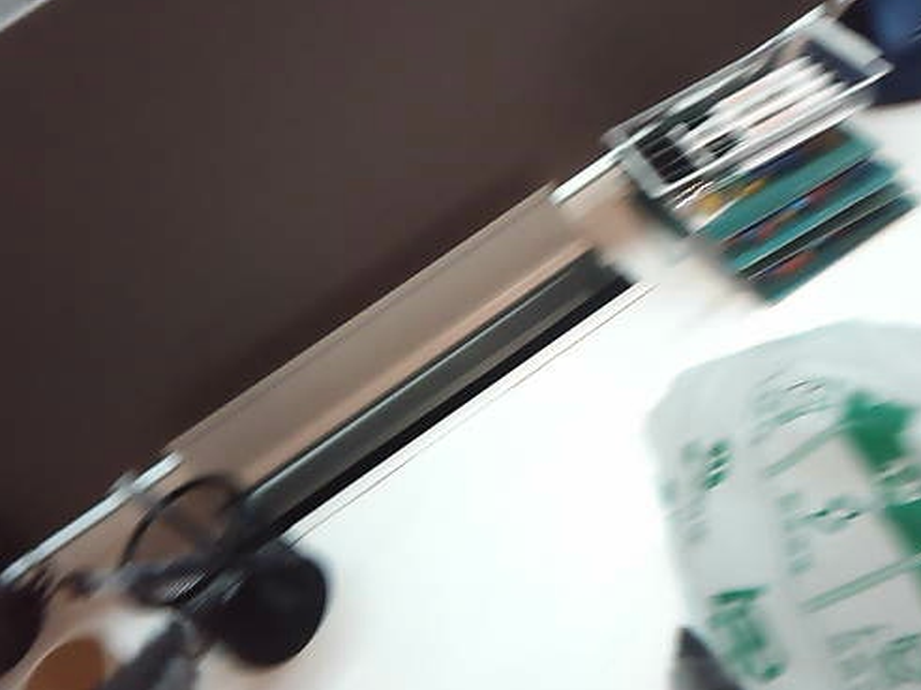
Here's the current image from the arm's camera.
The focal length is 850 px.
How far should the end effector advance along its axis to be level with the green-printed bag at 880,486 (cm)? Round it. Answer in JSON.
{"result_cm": 15}
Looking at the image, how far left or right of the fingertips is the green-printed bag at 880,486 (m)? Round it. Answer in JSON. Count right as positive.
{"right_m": 0.13}
